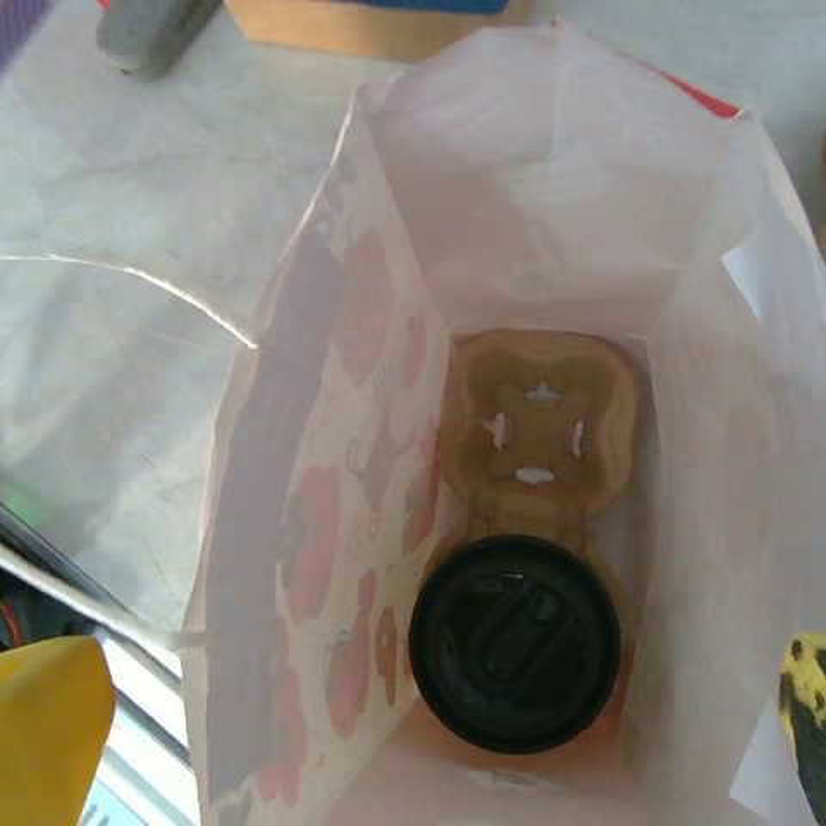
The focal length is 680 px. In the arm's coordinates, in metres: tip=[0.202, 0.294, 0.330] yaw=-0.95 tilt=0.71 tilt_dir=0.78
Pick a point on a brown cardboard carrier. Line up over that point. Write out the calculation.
Brown cardboard carrier: at (541, 422)
Where the gripper would land: (508, 611)
Gap right in the image ≈ 0.018 m
Gap up in the image ≈ 0.106 m
Image right, in the arm's axes = (cos(yaw), sin(yaw)) = (cos(-0.95), sin(-0.95)) = (0.582, -0.813)
Image up, in the arm's axes = (-sin(yaw), cos(yaw)) = (0.813, 0.582)
Move = gap right × image right + gap up × image up = 0.018 × (0.582, -0.813) + 0.106 × (0.813, 0.582) = (0.097, 0.047) m
New position = tip + move = (0.202, 0.294) + (0.097, 0.047) = (0.299, 0.341) m
Distance to move = √(0.097² + 0.047²) = 0.108 m
Already lined up (within 0.02 m)? 0.108 ≥ 0.02, so no
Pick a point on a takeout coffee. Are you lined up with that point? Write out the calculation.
Takeout coffee: at (513, 642)
Where the gripper would land: (508, 611)
Gap right in the image ≈ 0.001 m
Gap up in the image ≈ -0.012 m
Image right, in the arm's axes = (cos(yaw), sin(yaw)) = (cos(-0.95), sin(-0.95)) = (0.582, -0.813)
Image up, in the arm's axes = (-sin(yaw), cos(yaw)) = (0.813, 0.582)
Move = gap right × image right + gap up × image up = 0.001 × (0.582, -0.813) + (-0.012) × (0.813, 0.582) = (-0.009, -0.008) m
New position = tip + move = (0.202, 0.294) + (-0.009, -0.008) = (0.193, 0.286) m
Distance to move = √((-0.009)² + (-0.008)²) = 0.012 m
Lined up (within 0.02 m)? 0.012 < 0.02, so yes
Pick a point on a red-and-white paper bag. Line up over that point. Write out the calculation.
Red-and-white paper bag: at (320, 517)
Where the gripper would land: (508, 611)
Gap right in the image ≈ -0.062 m
Gap up in the image ≈ 0.034 m
Image right, in the arm's axes = (cos(yaw), sin(yaw)) = (cos(-0.95), sin(-0.95)) = (0.582, -0.813)
Image up, in the arm's axes = (-sin(yaw), cos(yaw)) = (0.813, 0.582)
Move = gap right × image right + gap up × image up = -0.062 × (0.582, -0.813) + 0.034 × (0.813, 0.582) = (-0.008, 0.070) m
New position = tip + move = (0.202, 0.294) + (-0.008, 0.070) = (0.194, 0.364) m
Distance to move = √((-0.008)² + 0.070²) = 0.070 m
Already lined up (within 0.02 m)? 0.070 ≥ 0.02, so no
